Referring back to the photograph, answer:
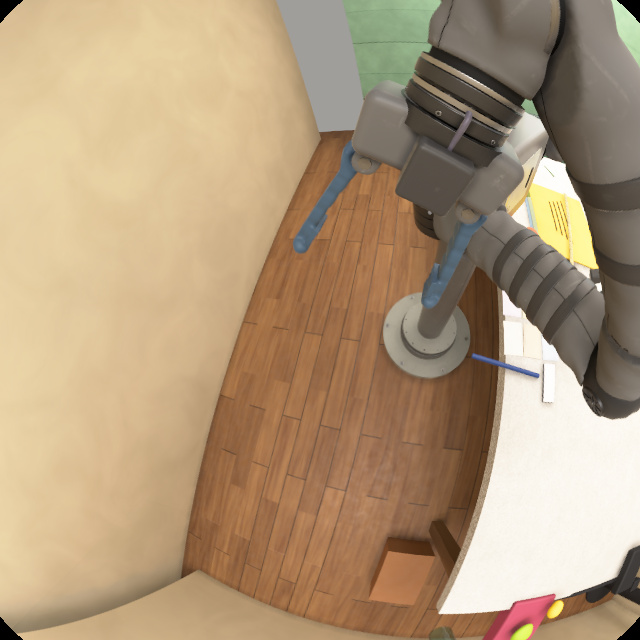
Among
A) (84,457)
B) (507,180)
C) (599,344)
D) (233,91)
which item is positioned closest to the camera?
(507,180)

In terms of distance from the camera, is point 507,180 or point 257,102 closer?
point 507,180

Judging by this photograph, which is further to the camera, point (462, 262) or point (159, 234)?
point (159, 234)

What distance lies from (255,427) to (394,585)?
4.112 feet

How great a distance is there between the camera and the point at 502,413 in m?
0.637

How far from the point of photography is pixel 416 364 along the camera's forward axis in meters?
1.409

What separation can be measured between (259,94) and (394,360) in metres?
2.099

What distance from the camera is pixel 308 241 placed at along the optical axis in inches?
9.33

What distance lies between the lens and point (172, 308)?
119.8 centimetres

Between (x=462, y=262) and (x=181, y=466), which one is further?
(x=181, y=466)

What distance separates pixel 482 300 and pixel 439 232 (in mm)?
1437

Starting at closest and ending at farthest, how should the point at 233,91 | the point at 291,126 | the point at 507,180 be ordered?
the point at 507,180 → the point at 233,91 → the point at 291,126

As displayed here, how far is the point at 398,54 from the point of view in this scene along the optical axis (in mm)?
1248

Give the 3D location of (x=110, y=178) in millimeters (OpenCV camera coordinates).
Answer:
(-835, -564, 704)

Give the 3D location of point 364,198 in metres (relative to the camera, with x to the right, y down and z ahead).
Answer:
(0.380, -1.036, 2.061)

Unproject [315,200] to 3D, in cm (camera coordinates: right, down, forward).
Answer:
(-4.0, -106.4, 217.9)

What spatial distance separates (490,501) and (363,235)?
1.814m

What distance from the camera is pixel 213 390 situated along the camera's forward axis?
5.237ft

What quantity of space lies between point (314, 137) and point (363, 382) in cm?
262.8

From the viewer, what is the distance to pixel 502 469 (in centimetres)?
56.8

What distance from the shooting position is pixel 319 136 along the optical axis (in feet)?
8.509

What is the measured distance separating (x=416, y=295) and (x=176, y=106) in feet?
5.740

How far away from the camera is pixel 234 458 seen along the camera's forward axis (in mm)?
1463
